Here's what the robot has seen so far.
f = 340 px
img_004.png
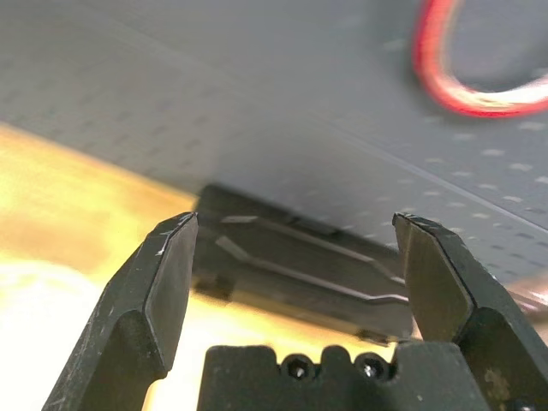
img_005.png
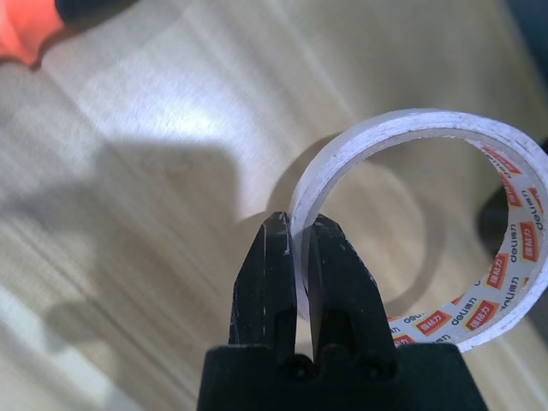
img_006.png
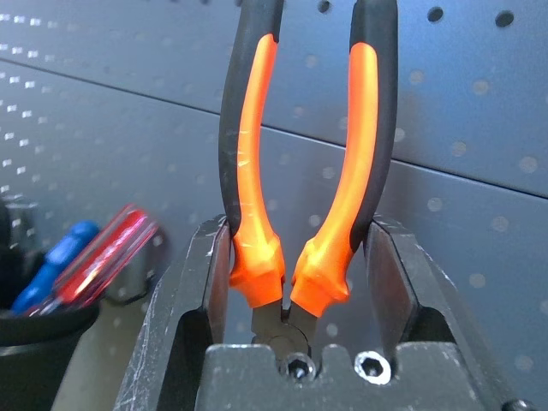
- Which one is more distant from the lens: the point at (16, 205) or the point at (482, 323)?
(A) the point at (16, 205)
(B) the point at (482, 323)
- A
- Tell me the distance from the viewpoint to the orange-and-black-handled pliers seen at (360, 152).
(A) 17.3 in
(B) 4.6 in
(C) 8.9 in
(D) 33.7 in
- B
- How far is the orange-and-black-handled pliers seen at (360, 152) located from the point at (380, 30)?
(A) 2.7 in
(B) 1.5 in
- B
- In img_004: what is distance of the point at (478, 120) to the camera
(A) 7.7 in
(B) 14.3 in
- A
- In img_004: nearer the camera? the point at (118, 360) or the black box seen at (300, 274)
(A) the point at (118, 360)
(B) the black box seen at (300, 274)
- A
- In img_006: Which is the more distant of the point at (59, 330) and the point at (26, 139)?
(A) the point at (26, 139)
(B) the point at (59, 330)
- A
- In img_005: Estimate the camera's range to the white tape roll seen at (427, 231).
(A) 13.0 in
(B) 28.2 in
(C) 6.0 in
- C
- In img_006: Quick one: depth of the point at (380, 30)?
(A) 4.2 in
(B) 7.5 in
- A
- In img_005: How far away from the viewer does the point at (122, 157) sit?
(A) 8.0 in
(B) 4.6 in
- B
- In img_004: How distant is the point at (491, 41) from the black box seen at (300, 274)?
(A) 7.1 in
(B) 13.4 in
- A
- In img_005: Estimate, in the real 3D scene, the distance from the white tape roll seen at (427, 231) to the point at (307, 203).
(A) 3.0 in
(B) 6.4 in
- A
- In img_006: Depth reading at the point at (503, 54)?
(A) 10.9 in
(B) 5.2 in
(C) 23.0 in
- B
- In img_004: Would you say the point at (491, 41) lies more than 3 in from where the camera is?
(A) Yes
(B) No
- A
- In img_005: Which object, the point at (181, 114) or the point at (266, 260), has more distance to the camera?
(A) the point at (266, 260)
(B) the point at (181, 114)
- B
